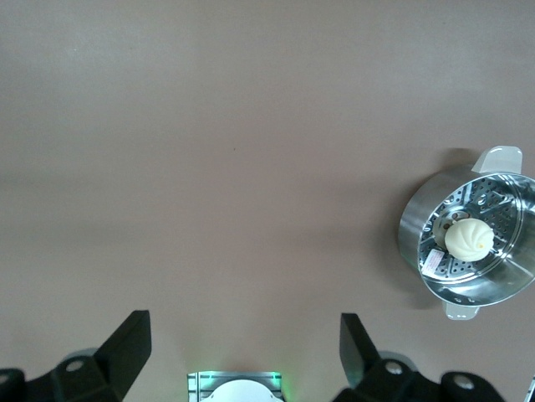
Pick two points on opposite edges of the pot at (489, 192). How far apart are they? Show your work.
Real span ≈ 25.6 cm
Opposite edges: (444, 171), (512, 296)
Span in pixels = √((512 − 444)² + (296 − 171)²) = 142 px
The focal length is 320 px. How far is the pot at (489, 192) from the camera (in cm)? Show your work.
Depth = focal length × real span ÷ span in pixels = 320 × 25.6 ÷ 142 = 57.7 cm
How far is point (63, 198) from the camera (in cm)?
54.2
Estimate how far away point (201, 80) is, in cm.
49.8
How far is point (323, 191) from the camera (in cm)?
56.2
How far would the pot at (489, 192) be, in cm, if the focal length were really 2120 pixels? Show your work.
Depth = focal length × real span ÷ span in pixels = 2120 × 25.6 ÷ 142 = 382.2 cm
